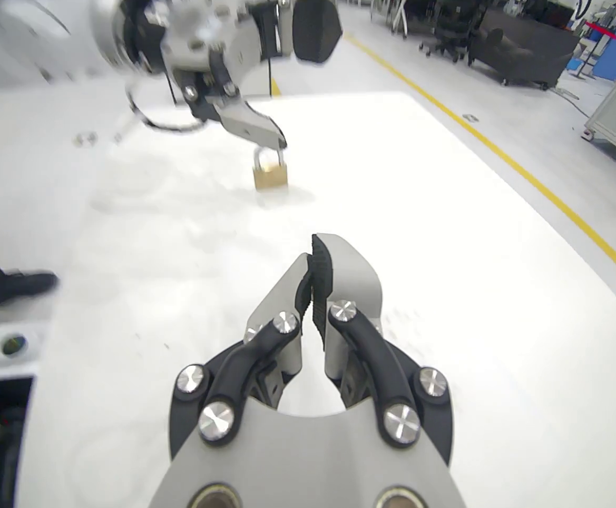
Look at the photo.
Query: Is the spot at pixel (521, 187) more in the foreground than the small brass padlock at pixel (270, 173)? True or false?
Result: False
